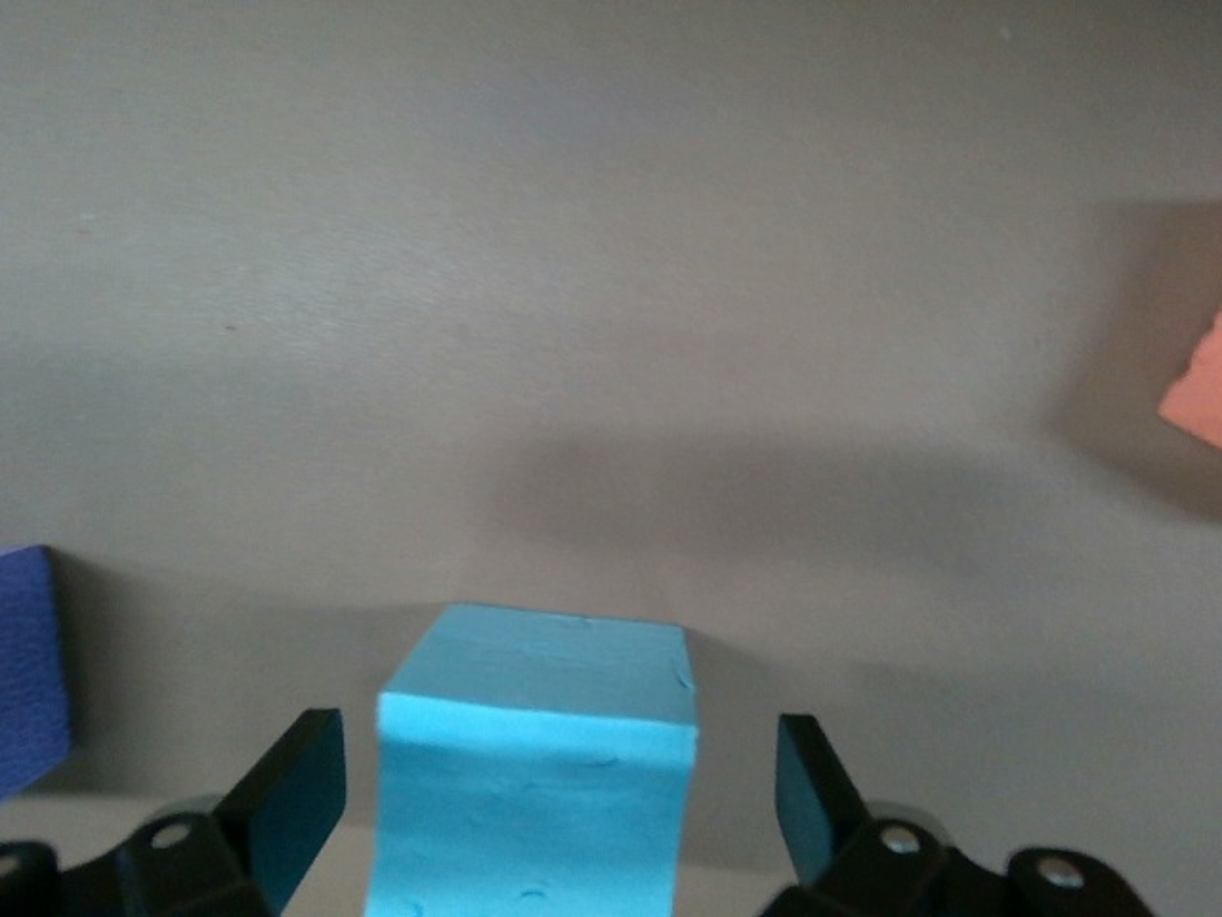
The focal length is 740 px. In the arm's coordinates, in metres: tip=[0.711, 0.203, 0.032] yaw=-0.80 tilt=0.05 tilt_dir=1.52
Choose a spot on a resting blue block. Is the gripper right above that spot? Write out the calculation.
Resting blue block: at (537, 730)
Spot straight below the gripper: (567, 730)
Offset right in the picture ~ -0.004 m
Offset up in the picture ~ 0.011 m
Picture right, in the arm's axes = (cos(yaw), sin(yaw)) = (cos(-0.80), sin(-0.80)) = (0.697, -0.717)
Picture up, in the arm's axes = (-sin(yaw), cos(yaw)) = (0.717, 0.697)
Move = offset right * picture right + offset up * picture up = -0.004 * (0.697, -0.717) + 0.011 * (0.717, 0.697) = (0.005, 0.011) m
Target = tip + move = (0.711, 0.203) + (0.005, 0.011) = (0.716, 0.214) m
Length of the move = sqrt(0.005**2 + 0.011**2) = 0.012 m
Lined up (within 0.02 m)? 0.012 < 0.02, so yes
